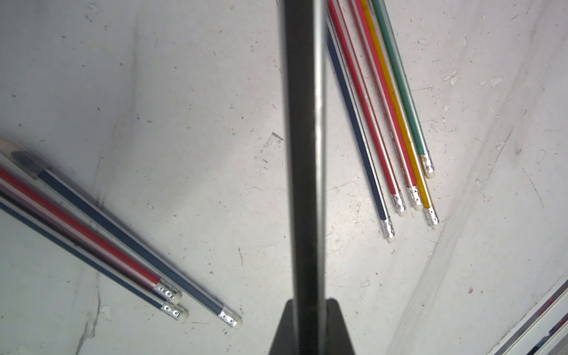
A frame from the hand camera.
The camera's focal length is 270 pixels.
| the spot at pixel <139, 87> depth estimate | 7 inches |
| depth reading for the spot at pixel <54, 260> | 8 inches |
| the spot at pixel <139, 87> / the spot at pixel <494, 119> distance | 10 inches |
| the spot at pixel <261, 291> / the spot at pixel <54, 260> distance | 5 inches |
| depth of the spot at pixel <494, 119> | 7 inches |
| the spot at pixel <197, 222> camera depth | 8 inches |
